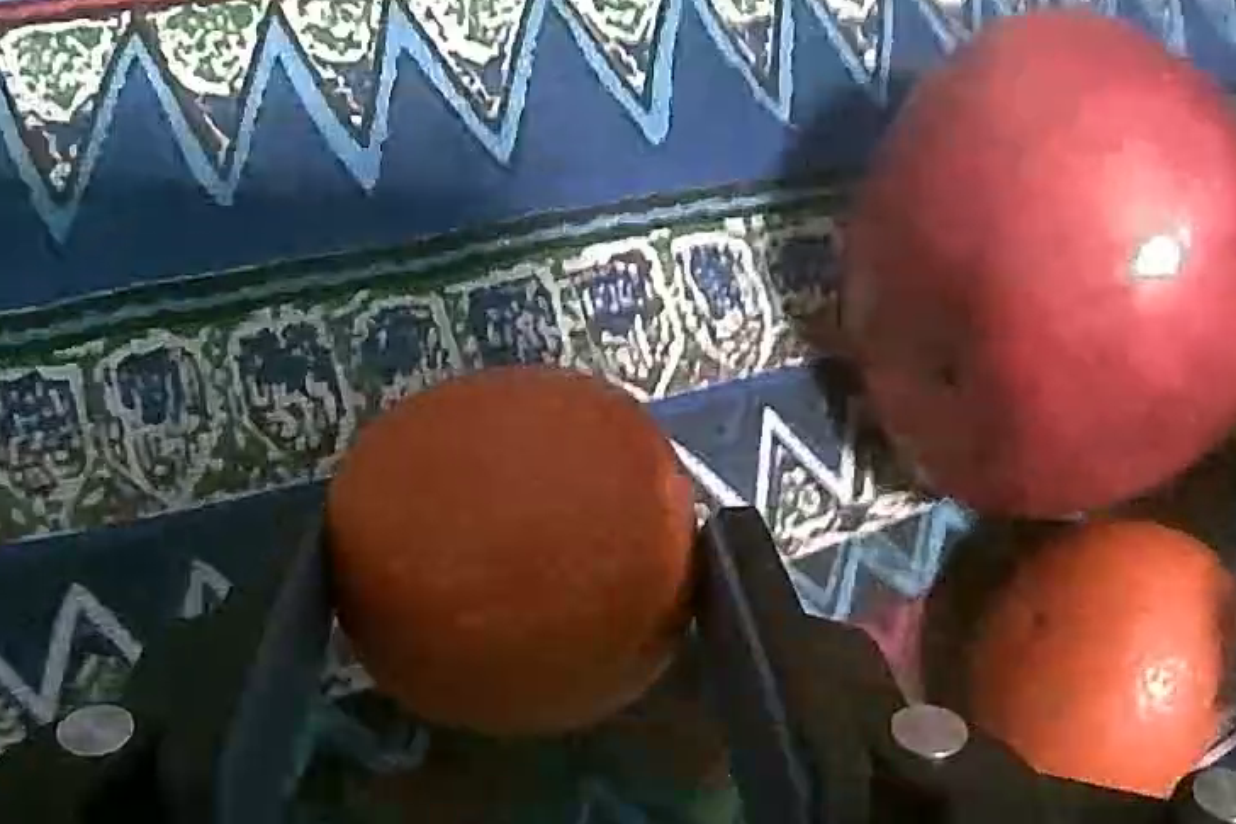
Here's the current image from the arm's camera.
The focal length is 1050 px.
How wide does the hand have to open to take the orange at (513, 547) (millimetres)? Format: JSON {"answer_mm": 39}
Depth of the orange at (513, 547) from the viewer (millimetres)? Format: JSON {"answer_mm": 105}
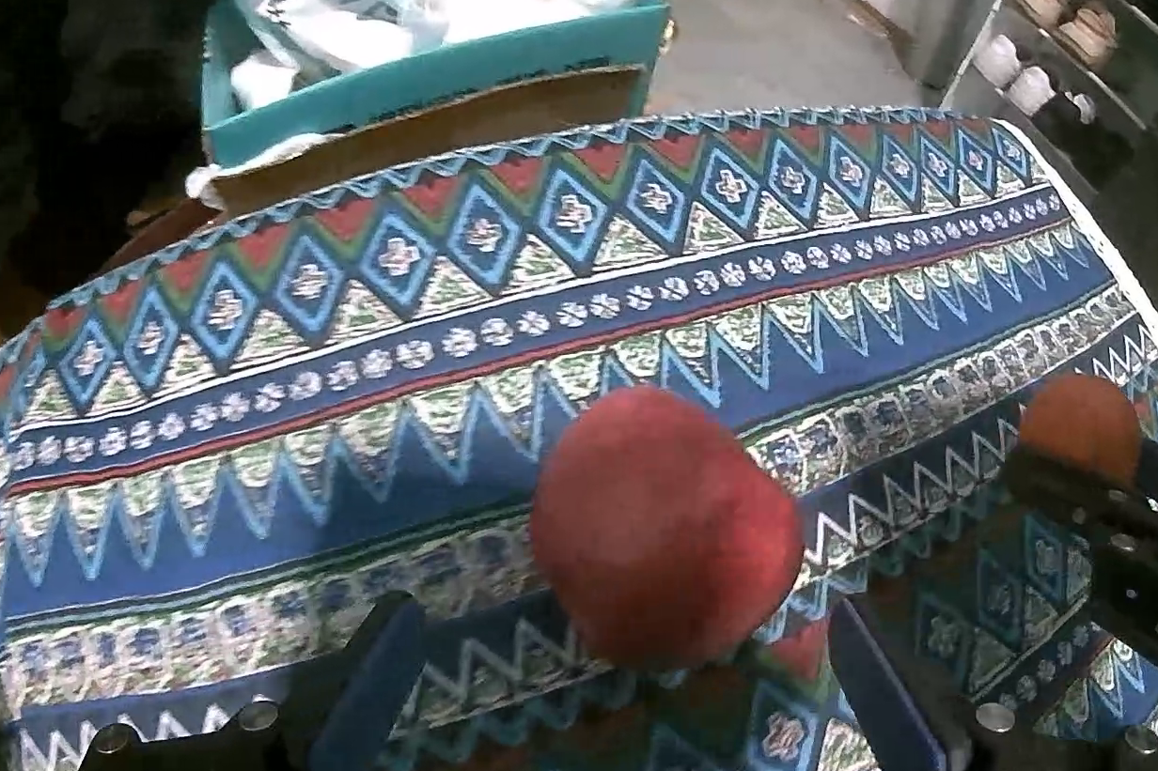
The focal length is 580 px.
How wide does the hand have to open to take the glossy red apple at (665, 526) (millimetres)? Format: JSON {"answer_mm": 67}
Depth of the glossy red apple at (665, 526) from the viewer (millimetres)? Format: JSON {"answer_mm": 122}
